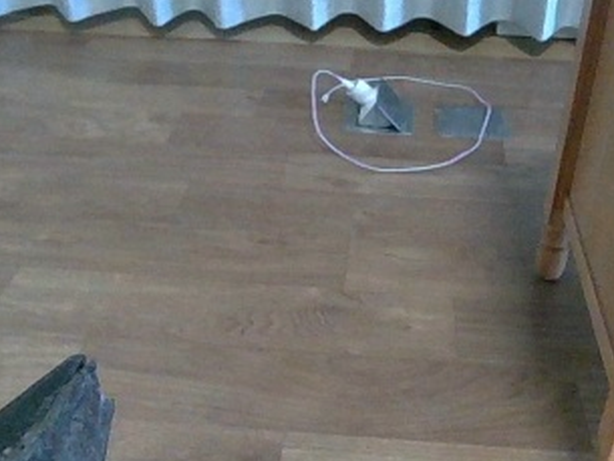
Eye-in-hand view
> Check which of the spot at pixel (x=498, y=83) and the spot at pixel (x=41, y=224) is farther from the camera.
the spot at pixel (x=498, y=83)
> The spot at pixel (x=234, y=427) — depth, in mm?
813 mm
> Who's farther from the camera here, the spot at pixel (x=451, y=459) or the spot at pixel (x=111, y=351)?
the spot at pixel (x=111, y=351)
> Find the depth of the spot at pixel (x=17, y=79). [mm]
1503 mm
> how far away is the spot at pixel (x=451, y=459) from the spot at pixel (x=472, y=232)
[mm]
401 mm
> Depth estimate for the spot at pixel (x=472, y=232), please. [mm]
1097 mm
